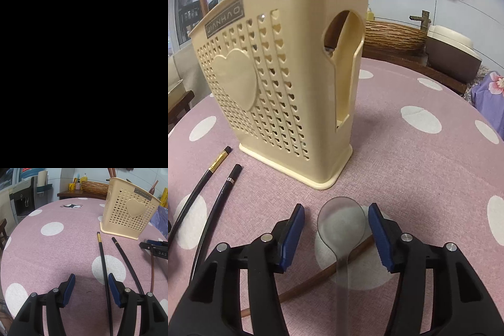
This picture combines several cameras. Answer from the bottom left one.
Depth estimate for the spot at pixel (66, 282), please. -> 3.7 inches.
Roughly how far is the round table @ (53, 252) from the cream perforated utensil holder @ (129, 209) in the actual scene? -> 7.8 inches.
I need to know which of the brown chopstick @ (152, 269) and the wooden side table @ (78, 194) is farther from the camera. -> The wooden side table.
what is distance between the wooden side table @ (78, 194) and the brown chopstick @ (152, 269) -> 31.4 inches.
How far is the spot at pixel (61, 245) from me, looking through this camera? -> 6.8 inches.
